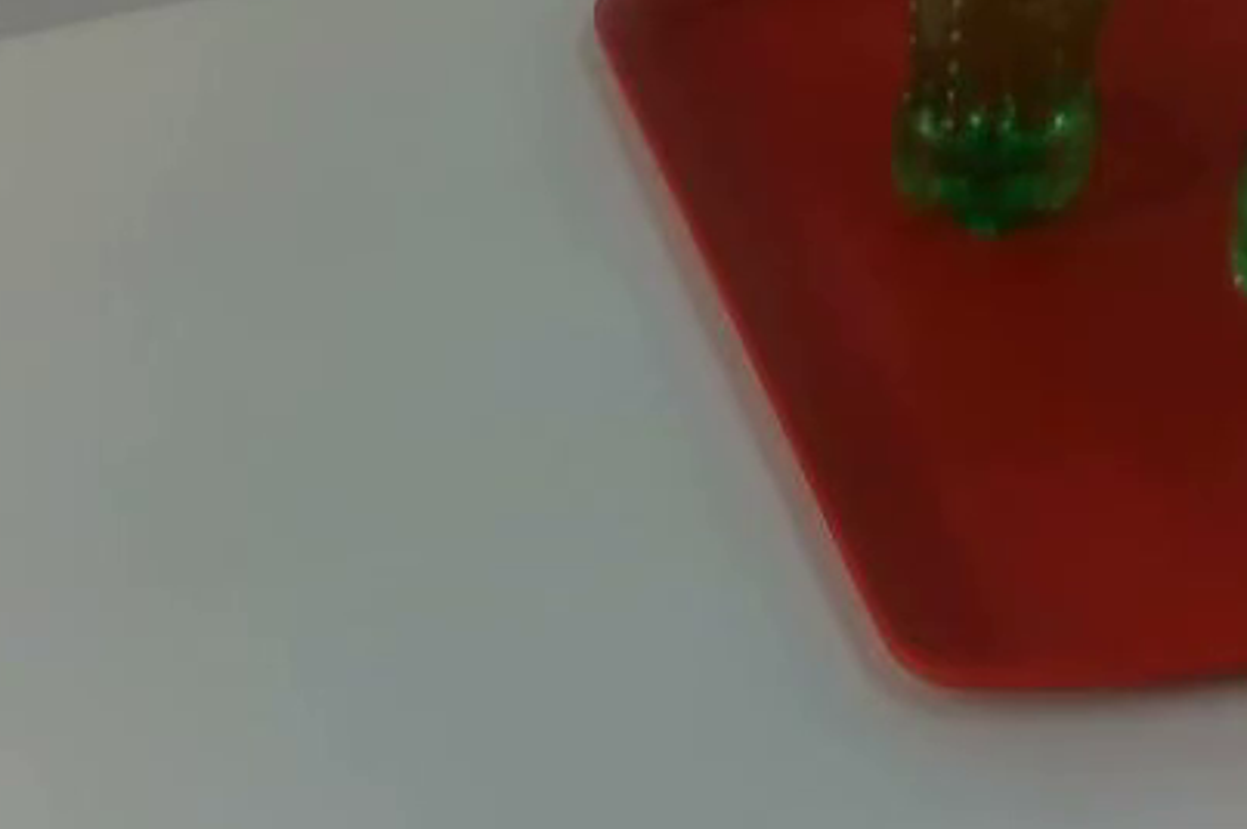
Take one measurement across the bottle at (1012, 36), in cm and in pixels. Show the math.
Actual size ≈ 5.3 cm
Opposite edges: (914, 30), (1096, 42)
Size in the image = √((1096 - 914)² + (42 - 30)²) = 182 px
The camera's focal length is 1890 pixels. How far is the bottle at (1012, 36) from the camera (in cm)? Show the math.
Distance from the camera = focal length · actual size / size in the image = 1890 · 5.3 / 182 = 55.0 cm
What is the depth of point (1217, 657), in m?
0.476
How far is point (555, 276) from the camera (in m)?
0.613
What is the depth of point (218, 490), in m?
0.566
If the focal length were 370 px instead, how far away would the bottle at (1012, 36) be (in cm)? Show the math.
Distance from the camera = focal length · actual size / size in the image = 370 · 5.3 / 182 = 10.8 cm
